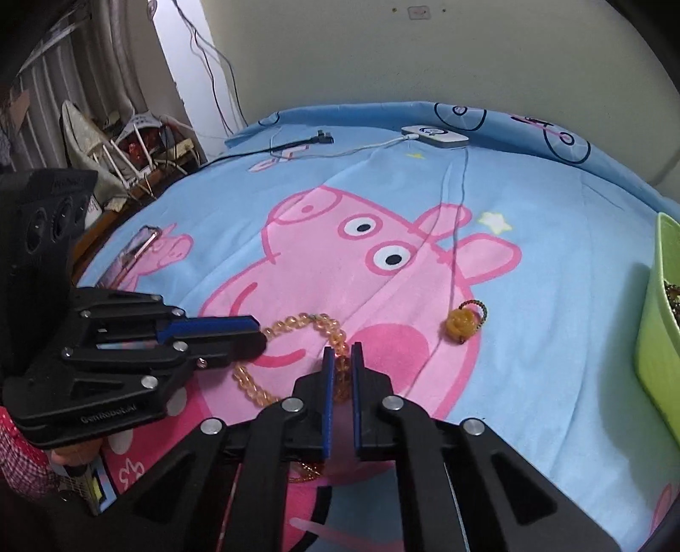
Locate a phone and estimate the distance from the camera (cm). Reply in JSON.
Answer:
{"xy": [136, 251], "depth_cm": 27.5}

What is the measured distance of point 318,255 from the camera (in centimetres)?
18.8

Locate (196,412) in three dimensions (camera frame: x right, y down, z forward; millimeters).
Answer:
(-86, 72, 125)

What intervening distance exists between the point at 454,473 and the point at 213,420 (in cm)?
7.6

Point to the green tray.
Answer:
(657,340)

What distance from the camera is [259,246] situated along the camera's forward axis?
0.695 feet

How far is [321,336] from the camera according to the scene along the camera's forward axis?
0.142 m

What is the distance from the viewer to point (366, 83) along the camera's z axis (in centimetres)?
34.5

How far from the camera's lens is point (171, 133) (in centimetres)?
51.8

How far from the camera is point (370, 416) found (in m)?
0.077

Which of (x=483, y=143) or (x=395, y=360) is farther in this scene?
(x=483, y=143)

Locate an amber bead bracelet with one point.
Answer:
(298,321)

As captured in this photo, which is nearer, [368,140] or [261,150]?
[368,140]

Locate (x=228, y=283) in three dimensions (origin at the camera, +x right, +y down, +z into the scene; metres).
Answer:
(-0.089, -0.006, 0.191)

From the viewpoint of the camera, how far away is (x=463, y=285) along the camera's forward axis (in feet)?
0.472

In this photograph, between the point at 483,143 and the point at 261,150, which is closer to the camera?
the point at 483,143

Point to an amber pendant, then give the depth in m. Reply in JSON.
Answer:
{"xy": [461, 325], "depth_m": 0.121}

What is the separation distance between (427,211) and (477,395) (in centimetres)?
14.8

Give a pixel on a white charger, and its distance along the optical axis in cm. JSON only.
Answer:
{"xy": [434, 136], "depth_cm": 29.1}

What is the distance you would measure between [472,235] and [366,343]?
11.1 cm

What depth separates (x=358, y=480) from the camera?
9.0 cm

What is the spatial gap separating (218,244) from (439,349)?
21.3cm
